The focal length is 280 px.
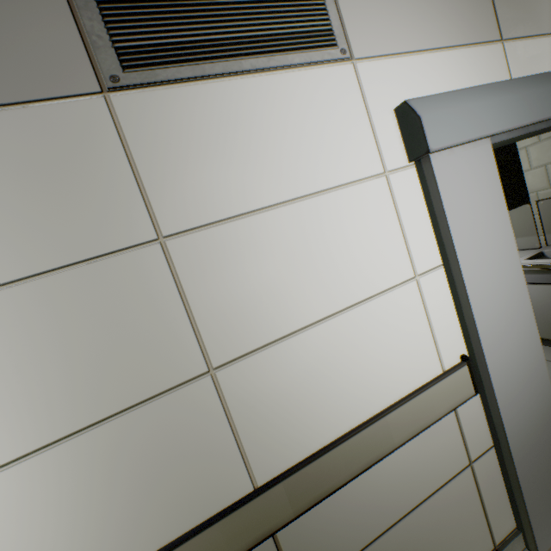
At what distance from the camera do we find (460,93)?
4.14 feet

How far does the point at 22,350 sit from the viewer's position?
825 mm

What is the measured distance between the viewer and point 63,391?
0.86 metres

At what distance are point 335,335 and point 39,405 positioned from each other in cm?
103

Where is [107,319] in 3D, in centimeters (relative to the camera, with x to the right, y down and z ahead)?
(-55, 14, 90)

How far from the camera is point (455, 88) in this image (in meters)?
1.38

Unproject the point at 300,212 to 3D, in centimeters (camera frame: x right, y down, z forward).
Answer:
(10, -26, 111)

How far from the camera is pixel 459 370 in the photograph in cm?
130

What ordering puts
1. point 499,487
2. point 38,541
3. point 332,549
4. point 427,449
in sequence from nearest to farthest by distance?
point 38,541, point 332,549, point 427,449, point 499,487

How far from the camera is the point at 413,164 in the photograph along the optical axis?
1296mm

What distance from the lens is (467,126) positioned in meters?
1.22

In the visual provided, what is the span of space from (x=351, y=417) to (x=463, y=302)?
2.49 feet

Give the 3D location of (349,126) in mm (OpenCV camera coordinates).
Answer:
(322, -645, 1189)

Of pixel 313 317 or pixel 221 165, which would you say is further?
pixel 313 317

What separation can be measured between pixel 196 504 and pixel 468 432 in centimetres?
132

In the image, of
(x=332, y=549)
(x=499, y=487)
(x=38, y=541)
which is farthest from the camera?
(x=499, y=487)

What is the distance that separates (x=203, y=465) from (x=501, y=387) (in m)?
1.41

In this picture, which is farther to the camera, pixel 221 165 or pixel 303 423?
pixel 303 423

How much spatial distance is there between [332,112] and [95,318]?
3.93ft

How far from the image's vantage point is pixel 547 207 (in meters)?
2.98

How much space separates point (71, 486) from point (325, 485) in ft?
2.86

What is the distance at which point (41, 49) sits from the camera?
2.78ft

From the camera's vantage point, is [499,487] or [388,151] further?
[499,487]
